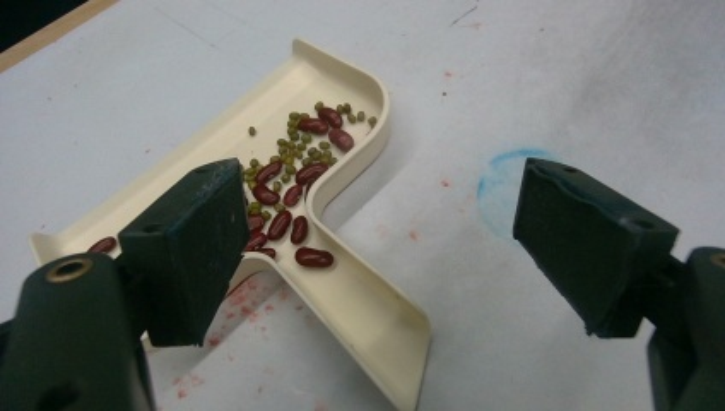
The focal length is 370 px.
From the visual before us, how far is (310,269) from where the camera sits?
0.16 m

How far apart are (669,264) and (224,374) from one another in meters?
0.14

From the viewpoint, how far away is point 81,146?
238 mm

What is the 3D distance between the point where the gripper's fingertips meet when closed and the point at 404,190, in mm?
65

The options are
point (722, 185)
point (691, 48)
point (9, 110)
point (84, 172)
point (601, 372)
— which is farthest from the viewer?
point (9, 110)

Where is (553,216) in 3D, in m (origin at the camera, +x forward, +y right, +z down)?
(0.087, 0.045, 0.003)

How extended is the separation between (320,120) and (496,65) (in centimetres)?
10.0

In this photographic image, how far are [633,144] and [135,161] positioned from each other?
0.853ft

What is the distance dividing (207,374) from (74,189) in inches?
5.96

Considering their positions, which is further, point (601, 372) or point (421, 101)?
point (421, 101)

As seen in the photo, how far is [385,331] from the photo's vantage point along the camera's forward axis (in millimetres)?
141

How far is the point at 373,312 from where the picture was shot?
0.477ft

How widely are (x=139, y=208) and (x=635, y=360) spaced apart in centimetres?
23.0

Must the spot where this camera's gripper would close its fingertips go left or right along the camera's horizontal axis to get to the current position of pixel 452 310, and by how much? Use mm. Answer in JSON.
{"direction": "right", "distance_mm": 29}

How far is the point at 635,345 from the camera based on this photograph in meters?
0.12

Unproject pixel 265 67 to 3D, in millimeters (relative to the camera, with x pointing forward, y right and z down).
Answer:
(242, -63, -90)

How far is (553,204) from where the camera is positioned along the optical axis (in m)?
0.09

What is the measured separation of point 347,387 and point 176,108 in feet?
0.66

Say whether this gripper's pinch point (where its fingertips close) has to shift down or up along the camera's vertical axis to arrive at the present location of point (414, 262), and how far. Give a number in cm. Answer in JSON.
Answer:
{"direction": "down", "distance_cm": 2.8}

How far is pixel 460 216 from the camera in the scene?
159mm

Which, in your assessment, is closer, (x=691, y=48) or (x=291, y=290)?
(x=291, y=290)

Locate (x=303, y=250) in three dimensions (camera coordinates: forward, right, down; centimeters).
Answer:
(16.1, -2.6, 1.9)

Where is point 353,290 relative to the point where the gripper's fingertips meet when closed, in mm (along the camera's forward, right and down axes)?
(44, -9, 39)

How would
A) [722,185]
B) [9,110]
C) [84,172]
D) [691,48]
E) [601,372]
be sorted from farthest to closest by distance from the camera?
1. [9,110]
2. [84,172]
3. [691,48]
4. [722,185]
5. [601,372]

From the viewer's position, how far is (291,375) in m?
0.14

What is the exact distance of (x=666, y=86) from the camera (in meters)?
0.17
